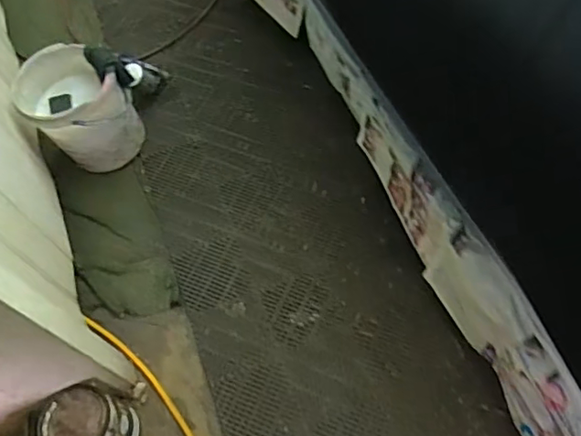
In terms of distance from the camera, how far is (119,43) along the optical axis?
2075mm

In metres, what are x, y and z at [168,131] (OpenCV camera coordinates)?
(-0.409, -0.292, 1.870)

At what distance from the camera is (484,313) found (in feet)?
4.04

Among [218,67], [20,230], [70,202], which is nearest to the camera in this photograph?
[20,230]

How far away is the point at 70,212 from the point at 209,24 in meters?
0.87

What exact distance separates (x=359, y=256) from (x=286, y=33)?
0.91 meters

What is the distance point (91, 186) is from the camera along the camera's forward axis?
178.0cm

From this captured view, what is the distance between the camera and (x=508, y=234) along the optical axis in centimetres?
106.5

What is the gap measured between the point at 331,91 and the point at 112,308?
995 mm

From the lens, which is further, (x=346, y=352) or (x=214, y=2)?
(x=214, y=2)

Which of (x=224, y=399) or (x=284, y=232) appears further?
(x=284, y=232)

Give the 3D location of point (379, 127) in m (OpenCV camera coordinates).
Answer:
(0.251, -0.253, 1.523)

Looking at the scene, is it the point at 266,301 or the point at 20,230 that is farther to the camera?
the point at 266,301

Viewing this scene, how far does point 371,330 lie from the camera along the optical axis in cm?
148.9

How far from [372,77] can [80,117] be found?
0.83 metres

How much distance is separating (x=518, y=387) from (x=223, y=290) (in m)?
0.83

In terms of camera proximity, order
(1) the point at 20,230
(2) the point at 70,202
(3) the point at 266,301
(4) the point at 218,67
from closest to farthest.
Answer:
(1) the point at 20,230
(3) the point at 266,301
(2) the point at 70,202
(4) the point at 218,67

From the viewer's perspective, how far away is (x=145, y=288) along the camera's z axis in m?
1.61

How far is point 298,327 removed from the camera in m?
1.52

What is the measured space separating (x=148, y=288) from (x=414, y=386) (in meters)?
0.80

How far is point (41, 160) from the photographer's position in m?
1.70

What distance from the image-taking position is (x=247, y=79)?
1.96m

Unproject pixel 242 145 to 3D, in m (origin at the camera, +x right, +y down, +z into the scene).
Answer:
(-0.161, -0.243, 1.839)
